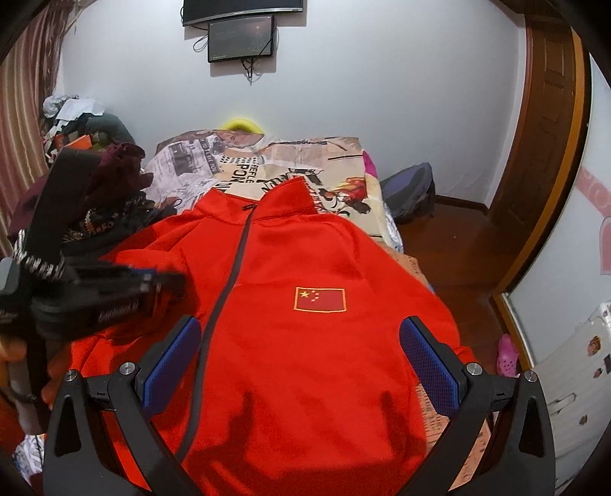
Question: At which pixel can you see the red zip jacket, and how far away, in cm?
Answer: [313, 343], 21 centimeters

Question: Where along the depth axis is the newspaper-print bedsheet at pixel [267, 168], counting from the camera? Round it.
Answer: 67 centimeters

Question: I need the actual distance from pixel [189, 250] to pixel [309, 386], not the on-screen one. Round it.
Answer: 27 centimeters

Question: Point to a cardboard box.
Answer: I can't see the cardboard box here.

